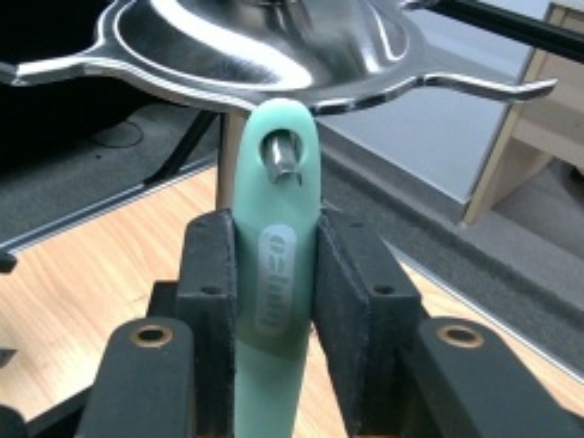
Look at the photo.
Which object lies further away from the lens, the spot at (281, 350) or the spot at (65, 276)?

spot at (65, 276)

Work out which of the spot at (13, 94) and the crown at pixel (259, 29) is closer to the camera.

crown at pixel (259, 29)

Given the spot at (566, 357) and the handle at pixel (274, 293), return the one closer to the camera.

handle at pixel (274, 293)

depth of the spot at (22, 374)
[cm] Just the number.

46.5

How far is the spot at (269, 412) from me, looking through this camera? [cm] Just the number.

12.7

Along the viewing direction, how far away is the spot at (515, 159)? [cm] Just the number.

166.0

